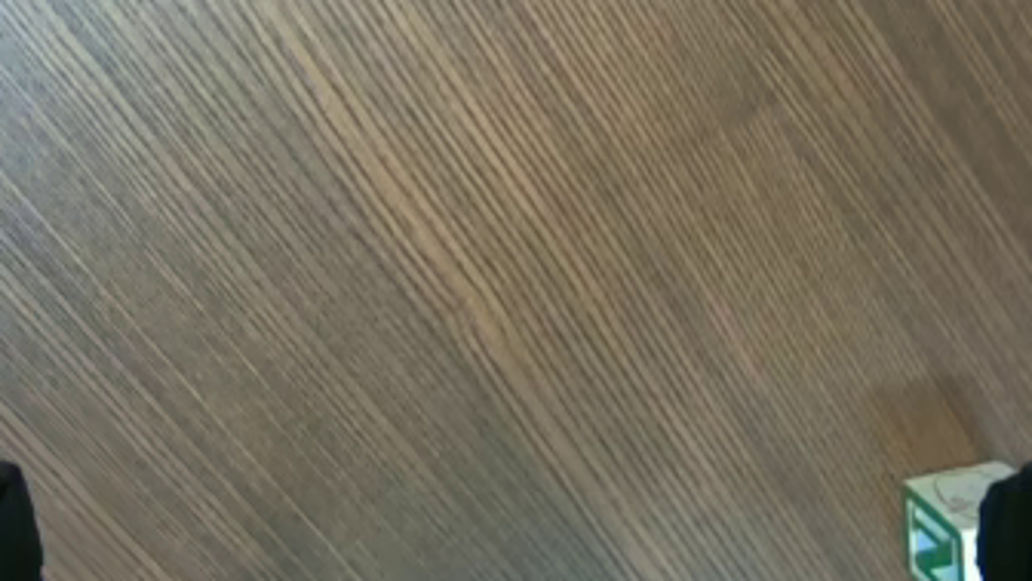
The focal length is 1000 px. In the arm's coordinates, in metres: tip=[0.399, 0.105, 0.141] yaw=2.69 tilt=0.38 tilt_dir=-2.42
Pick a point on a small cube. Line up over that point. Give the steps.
Small cube: pixel (944, 496)
Where the gripper would land: (431, 231)
Offset right in the picture ≈ 0.136 m
Offset up in the picture ≈ -0.071 m
Picture right, in the arm's axes = (cos(yaw), sin(yaw)) = (cos(2.69), sin(2.69)) = (-0.900, 0.436)
Picture up, in the arm's axes = (-sin(yaw), cos(yaw)) = (-0.436, -0.900)
Move = offset right · picture right + offset up · picture up = 0.136 · (-0.900, 0.436) + (-0.071) · (-0.436, -0.900) = (-0.091, 0.123) m
Goal = tip + move = (0.399, 0.105) + (-0.091, 0.123) = (0.308, 0.228) m
Length of the move = √((-0.091)² + 0.123²) = 0.153 m
Already lined up (within 0.02 m)? 0.153 ≥ 0.02, so no
